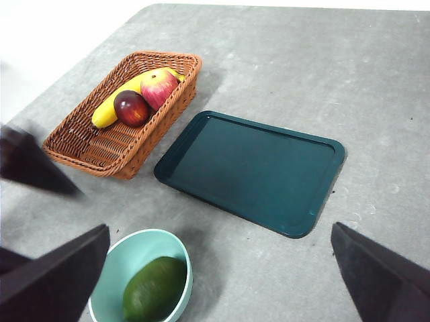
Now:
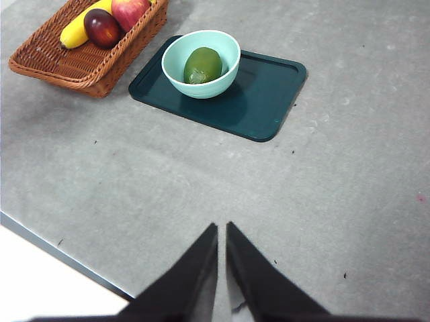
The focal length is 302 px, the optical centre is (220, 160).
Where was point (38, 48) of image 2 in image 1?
[71, 130]
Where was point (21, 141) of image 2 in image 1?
[47, 227]
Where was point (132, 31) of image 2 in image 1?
[158, 113]
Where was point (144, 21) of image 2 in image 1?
[170, 101]
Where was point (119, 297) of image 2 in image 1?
out of view
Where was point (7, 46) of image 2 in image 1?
[47, 123]
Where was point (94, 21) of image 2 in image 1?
[123, 103]
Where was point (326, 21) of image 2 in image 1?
[365, 89]
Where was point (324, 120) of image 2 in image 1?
[370, 213]
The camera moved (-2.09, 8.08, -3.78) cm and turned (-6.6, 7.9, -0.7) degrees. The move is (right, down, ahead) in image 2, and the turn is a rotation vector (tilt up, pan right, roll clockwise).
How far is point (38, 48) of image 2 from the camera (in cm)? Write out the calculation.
Match in image 1: (71, 130)
Lens distortion: small
With the camera's turn undone = (71, 130) rotated by (6.6, -7.9, 0.7) degrees = (12, 88)
Disparity in y = 88 - 48 = 40 px
Pixels from centre = 88 - 160 = -72 px
Depth = (focal length × move down - pixels from centre × move ahead) / disparity = (302 × 8.08 - (-72) × (-3.78)) / 40 = (2440.16 - 272.16) / 40 = 2168 / 40 = 54.2 cm
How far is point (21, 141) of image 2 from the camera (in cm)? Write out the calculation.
Match in image 1: (47, 227)
Lens distortion: small
With the camera's turn undone = (47, 227) rotated by (6.6, -7.9, 0.7) degrees = (-10, 193)
Disparity in y = 193 - 141 = 52 px
Pixels from centre = 193 - 160 = 33 px
Depth = (focal length × move down - pixels from centre × move ahead) / disparity = (302 × 8.08 - 33 × (-3.78)) / 52 = (2440.16 - (-124.74)) / 52 = 2564.9 / 52 = 49.3 cm
